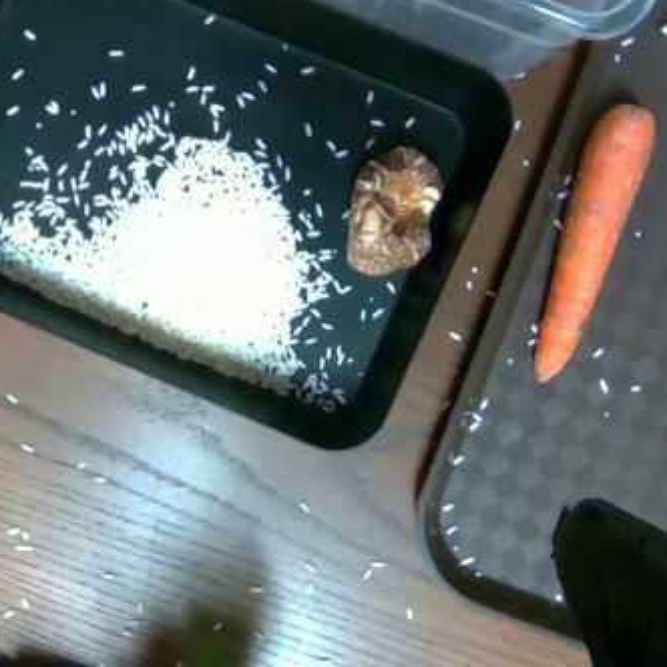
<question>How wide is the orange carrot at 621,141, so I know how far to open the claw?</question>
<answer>~2.5 centimeters</answer>
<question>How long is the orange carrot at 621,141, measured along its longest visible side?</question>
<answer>~13.4 centimeters</answer>
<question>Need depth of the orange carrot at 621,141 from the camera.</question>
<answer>~30.1 centimeters</answer>
